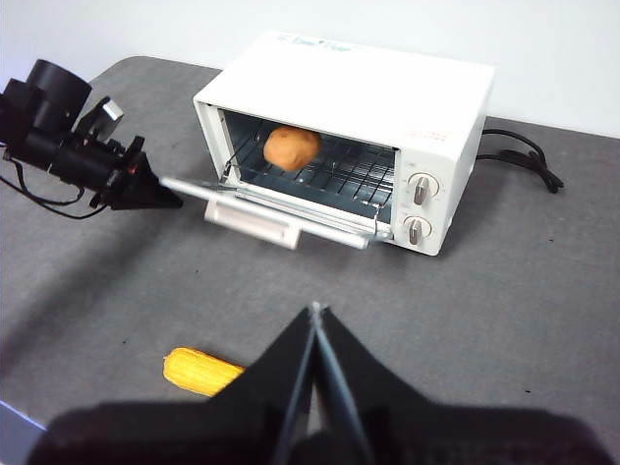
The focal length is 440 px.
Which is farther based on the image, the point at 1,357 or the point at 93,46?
the point at 93,46

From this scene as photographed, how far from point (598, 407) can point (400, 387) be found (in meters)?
0.537

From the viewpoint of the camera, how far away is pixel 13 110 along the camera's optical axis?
0.495 meters

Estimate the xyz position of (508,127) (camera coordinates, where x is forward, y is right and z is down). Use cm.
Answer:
(83.7, 37.7, -20.0)

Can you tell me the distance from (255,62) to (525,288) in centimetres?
49.9

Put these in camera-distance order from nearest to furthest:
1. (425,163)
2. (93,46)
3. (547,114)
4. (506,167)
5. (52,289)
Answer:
(425,163), (52,289), (506,167), (547,114), (93,46)

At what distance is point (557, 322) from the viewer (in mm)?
564

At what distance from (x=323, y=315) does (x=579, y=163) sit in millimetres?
795

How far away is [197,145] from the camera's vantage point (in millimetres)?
867

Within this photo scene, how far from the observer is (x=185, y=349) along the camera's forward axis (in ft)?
1.768

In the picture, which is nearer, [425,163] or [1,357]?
[425,163]

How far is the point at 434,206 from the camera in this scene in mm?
546

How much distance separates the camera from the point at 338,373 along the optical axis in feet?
0.294

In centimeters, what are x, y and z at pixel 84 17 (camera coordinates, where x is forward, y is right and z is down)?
(110.7, -55.5, -53.2)

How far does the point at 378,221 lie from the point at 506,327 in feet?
0.704

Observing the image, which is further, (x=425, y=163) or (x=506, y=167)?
(x=506, y=167)

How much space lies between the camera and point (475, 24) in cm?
74.7

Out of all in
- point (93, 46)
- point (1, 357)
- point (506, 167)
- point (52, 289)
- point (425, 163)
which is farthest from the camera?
point (93, 46)

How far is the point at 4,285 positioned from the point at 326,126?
1.761 feet

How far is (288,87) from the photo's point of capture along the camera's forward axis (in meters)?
0.602

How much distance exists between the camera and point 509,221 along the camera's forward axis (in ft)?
2.237

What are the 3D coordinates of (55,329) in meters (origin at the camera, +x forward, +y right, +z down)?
(0.616, -0.347, 0.133)

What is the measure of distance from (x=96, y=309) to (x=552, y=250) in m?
0.657
